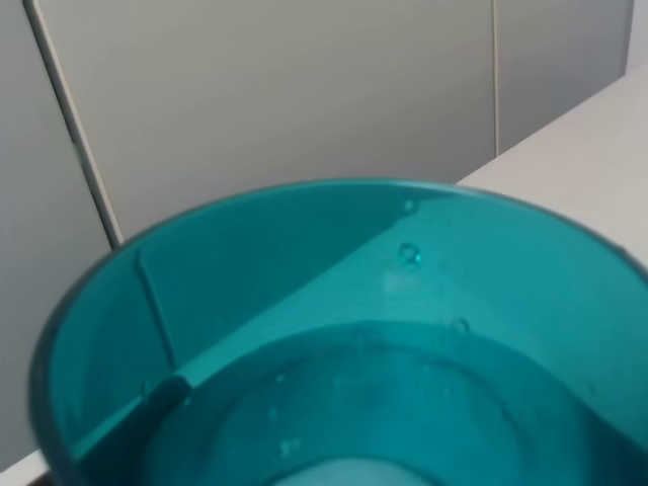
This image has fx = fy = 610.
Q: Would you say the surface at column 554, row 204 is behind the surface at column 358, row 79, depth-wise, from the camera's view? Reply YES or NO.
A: NO
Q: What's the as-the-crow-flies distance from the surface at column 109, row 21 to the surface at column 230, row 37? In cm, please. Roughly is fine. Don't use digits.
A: Eight centimetres
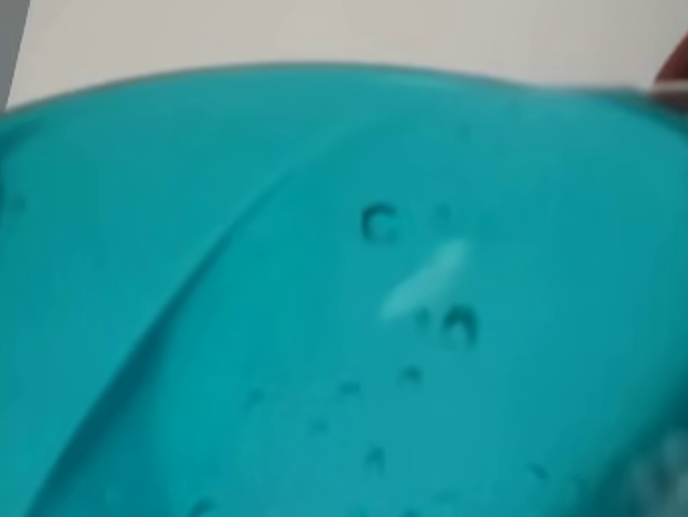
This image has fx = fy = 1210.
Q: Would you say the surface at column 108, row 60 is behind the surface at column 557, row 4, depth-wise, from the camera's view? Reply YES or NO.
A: YES
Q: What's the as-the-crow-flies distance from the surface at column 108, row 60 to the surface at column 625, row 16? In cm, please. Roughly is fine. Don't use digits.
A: Eighteen centimetres
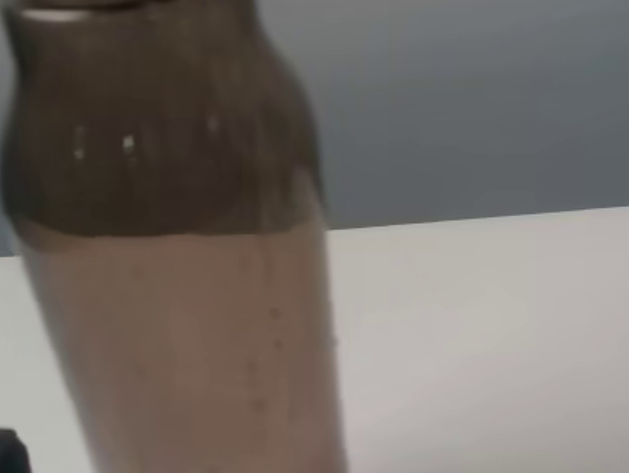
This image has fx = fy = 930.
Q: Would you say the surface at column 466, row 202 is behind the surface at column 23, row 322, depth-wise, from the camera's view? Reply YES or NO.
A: YES
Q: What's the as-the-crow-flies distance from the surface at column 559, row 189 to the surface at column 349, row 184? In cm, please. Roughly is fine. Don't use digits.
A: Thirteen centimetres
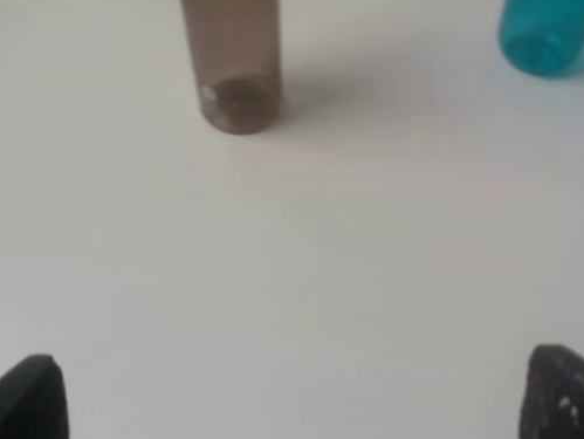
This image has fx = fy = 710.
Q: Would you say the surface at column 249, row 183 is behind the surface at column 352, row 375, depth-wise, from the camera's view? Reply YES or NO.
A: YES
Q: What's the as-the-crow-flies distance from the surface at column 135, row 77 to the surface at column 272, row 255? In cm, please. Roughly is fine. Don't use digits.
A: Twenty centimetres
